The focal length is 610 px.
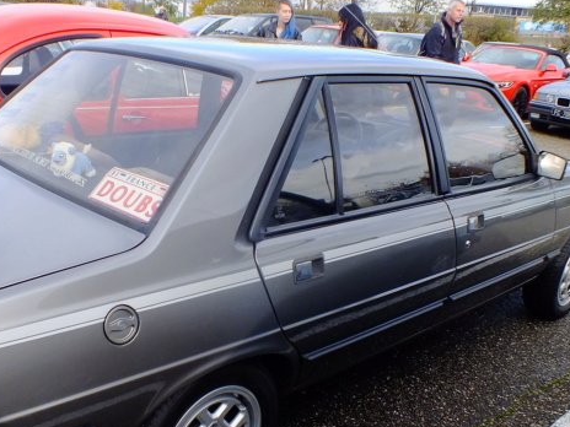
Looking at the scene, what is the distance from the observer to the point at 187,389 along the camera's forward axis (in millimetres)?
1819

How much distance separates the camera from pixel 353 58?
261cm

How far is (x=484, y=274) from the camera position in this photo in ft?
10.3

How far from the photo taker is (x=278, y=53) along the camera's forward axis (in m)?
2.42

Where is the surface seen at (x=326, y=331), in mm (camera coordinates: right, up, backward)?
(150, -443, -2279)

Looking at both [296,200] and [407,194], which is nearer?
[296,200]

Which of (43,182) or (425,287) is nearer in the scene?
(43,182)

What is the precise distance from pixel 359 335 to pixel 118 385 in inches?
44.2

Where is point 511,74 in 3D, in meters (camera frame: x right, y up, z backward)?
(4.38, 2.70, -12.71)

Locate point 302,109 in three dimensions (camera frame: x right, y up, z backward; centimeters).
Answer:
(6, 37, -222)

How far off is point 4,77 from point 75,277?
3.35 metres

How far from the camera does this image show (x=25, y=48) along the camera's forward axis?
4.26m

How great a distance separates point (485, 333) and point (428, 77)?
1.78 metres

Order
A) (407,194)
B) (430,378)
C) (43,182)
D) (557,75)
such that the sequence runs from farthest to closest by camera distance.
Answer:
(557,75), (430,378), (407,194), (43,182)

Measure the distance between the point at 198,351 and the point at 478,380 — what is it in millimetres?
2027

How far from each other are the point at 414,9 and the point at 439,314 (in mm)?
41189

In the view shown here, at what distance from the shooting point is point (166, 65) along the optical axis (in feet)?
7.85

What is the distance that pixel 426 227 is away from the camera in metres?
2.66

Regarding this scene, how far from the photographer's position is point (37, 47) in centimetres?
433

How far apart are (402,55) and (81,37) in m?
2.53

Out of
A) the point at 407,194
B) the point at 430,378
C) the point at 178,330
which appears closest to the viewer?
the point at 178,330

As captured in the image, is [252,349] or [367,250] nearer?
[252,349]

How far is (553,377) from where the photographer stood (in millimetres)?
3445
